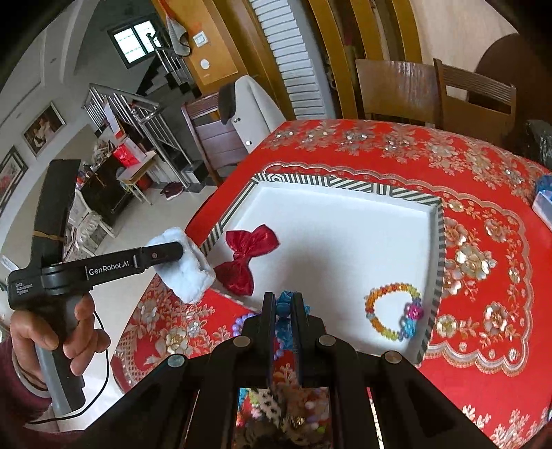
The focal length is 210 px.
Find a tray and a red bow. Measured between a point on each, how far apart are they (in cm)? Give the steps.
Tray: pixel (345, 192), depth ≈ 32.5 cm
Red bow: pixel (247, 257), depth ≈ 30.9 cm
Offset in the image plane ≈ 18.5 cm
Depth offset = 32.5 − 30.9 = 1.6 cm
Straight-line distance = √(offset in the image plane² + depth offset²) = √(18.5² + 1.6²) = 18.6 cm
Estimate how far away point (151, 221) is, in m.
2.049
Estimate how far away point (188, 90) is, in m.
2.532
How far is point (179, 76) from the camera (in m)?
2.331
